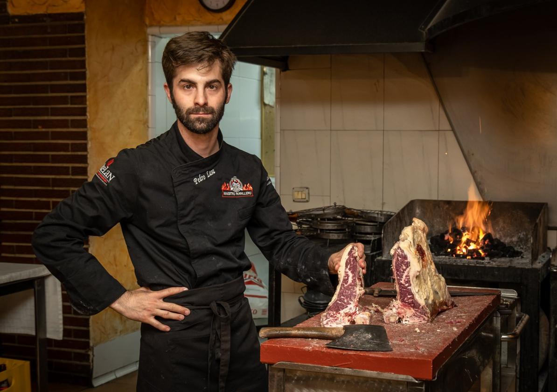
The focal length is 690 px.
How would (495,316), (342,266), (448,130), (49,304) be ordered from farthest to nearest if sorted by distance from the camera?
(448,130) > (49,304) > (495,316) > (342,266)

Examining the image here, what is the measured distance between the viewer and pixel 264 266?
255 inches

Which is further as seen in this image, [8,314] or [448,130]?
[448,130]

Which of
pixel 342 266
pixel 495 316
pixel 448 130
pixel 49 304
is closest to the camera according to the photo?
pixel 342 266

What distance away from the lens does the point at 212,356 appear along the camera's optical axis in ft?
7.91

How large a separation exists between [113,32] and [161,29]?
1.41 ft

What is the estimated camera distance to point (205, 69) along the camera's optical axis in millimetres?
2352

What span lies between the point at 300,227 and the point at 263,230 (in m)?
1.89

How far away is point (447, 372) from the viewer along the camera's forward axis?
2070 millimetres

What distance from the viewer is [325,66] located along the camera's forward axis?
201 inches

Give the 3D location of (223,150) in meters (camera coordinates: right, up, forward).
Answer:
(-0.20, 0.17, 2.57)

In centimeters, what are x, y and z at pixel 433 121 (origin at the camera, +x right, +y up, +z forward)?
(108, 52, 483)

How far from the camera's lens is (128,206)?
2.35m

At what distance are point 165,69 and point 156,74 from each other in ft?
10.1

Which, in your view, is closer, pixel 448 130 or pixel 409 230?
pixel 409 230

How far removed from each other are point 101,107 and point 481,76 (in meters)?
2.62

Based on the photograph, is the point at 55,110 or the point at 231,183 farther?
the point at 55,110

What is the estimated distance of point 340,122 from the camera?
511cm

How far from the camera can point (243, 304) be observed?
2582mm

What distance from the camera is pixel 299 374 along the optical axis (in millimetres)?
2004

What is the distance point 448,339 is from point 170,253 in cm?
96

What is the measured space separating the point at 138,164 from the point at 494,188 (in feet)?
9.35

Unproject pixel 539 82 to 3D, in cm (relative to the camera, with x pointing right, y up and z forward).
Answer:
(153, 66, 403)
